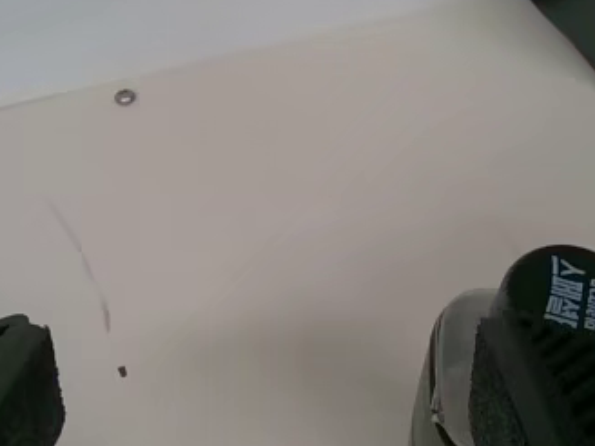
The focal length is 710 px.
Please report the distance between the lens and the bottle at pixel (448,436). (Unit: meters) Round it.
About 0.22 m.

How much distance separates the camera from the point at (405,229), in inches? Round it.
About 16 in.

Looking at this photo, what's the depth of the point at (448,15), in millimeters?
About 539 mm.

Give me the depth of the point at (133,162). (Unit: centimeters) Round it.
About 45 cm.

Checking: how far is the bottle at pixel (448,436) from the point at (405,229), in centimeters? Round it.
About 21 cm.

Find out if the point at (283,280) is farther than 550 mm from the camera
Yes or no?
No.

